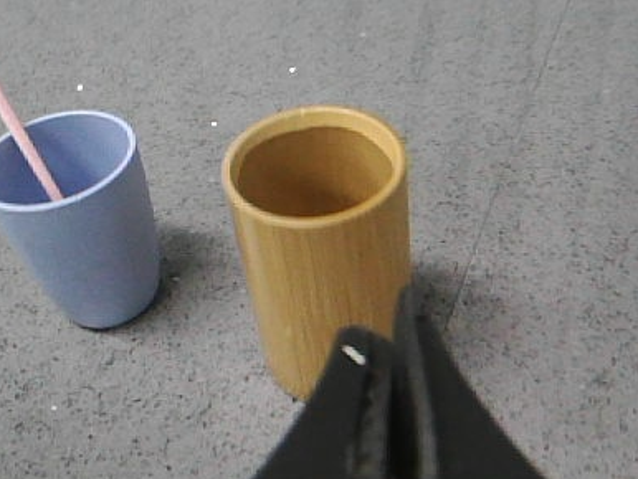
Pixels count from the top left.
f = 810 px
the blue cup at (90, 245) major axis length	4.6 inches
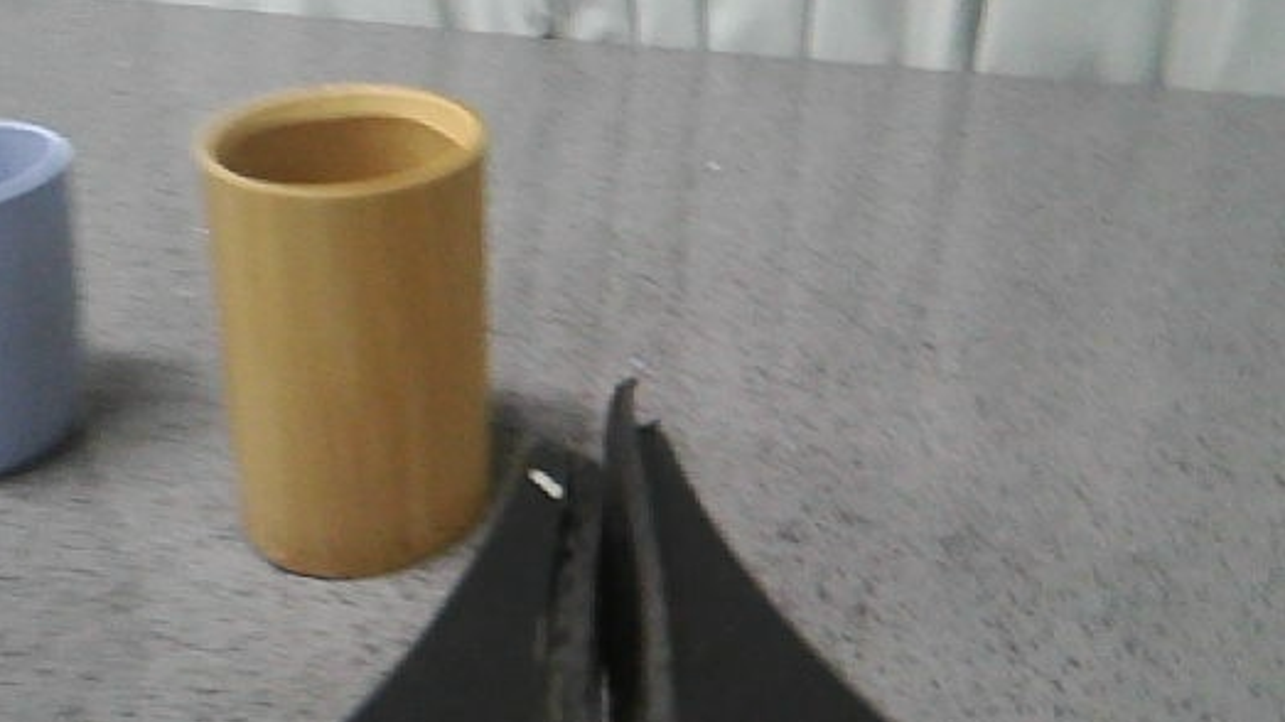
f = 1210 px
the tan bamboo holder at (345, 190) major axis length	5.9 inches
